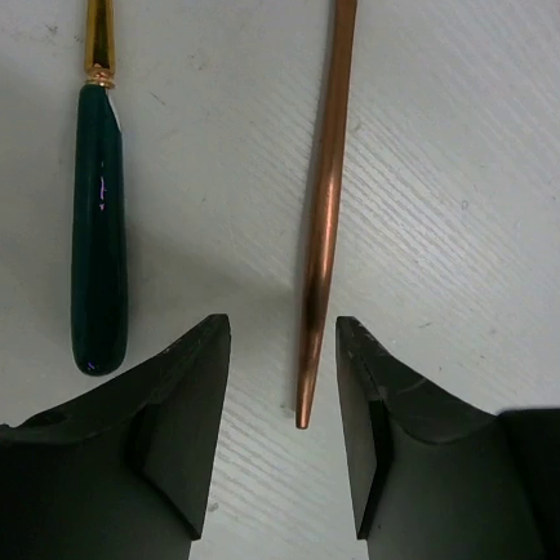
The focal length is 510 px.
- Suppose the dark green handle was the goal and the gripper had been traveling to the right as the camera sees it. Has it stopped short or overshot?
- overshot
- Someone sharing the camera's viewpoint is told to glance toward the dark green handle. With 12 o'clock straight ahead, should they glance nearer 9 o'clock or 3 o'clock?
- 9 o'clock
